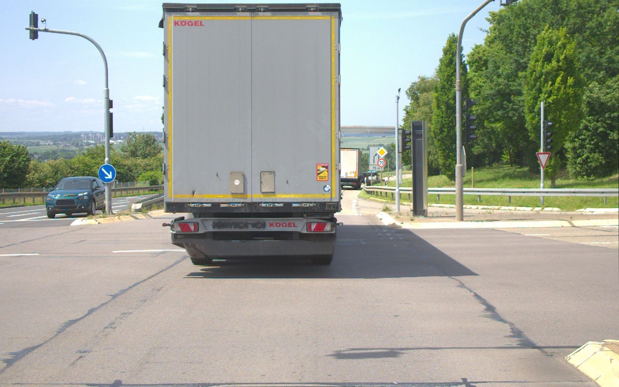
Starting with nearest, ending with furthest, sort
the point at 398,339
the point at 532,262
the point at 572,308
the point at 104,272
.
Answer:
the point at 398,339
the point at 572,308
the point at 104,272
the point at 532,262

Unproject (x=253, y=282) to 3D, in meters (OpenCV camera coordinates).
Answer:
(-0.77, 1.33, 15.83)

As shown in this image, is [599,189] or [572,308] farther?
[599,189]

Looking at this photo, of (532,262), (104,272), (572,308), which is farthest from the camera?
(532,262)

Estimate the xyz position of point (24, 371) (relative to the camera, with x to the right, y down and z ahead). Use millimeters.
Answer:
(-2219, 1416, 8683)

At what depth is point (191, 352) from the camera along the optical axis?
9.59 meters

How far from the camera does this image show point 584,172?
2357 inches

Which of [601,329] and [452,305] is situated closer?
[601,329]

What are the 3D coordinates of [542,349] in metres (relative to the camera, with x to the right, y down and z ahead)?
(2.08, 1.40, 9.76)

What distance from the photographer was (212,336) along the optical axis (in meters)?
10.6

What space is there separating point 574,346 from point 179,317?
4.26 m

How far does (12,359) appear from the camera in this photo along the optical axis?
9246mm

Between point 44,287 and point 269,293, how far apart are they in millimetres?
3114

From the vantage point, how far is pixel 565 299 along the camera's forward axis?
13837 millimetres

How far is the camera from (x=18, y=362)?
903cm

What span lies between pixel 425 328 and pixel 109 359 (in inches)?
137

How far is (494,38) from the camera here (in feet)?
253

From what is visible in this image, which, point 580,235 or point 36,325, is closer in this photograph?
point 36,325

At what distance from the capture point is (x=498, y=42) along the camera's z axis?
76.4 meters

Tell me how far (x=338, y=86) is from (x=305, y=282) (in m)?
2.86

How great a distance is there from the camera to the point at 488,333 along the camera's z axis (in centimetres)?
1075

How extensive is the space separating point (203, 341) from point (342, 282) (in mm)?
5866

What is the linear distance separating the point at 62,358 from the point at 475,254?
13711mm
